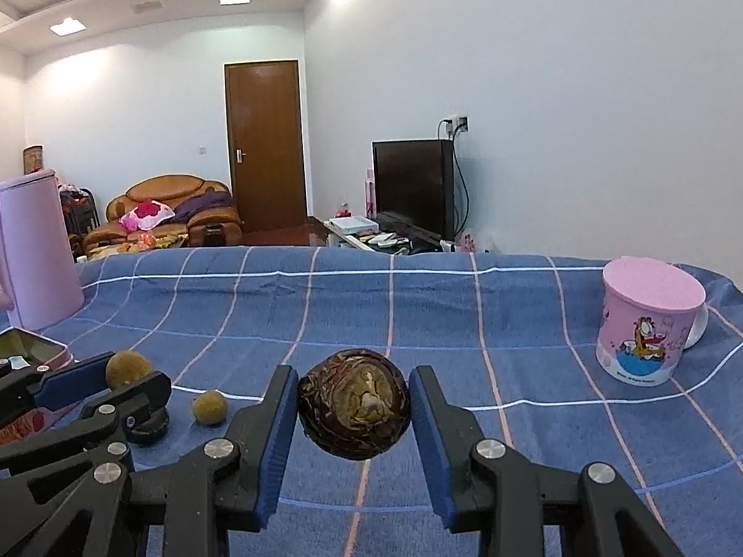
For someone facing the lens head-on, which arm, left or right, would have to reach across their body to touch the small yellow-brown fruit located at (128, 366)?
left
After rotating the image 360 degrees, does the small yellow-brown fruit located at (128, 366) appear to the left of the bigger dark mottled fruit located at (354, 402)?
yes
